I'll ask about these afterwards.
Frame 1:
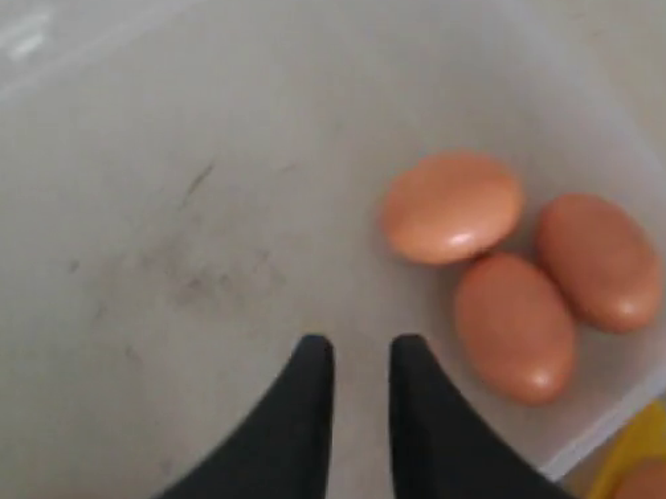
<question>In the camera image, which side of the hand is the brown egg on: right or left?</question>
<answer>Right</answer>
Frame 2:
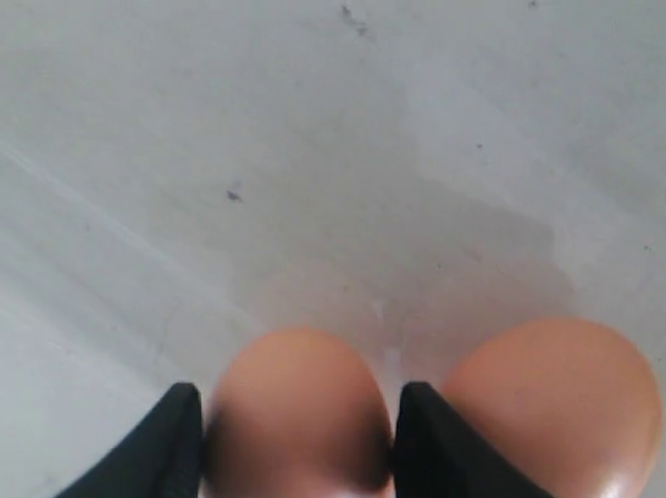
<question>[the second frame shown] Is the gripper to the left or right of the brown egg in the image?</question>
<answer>Left</answer>
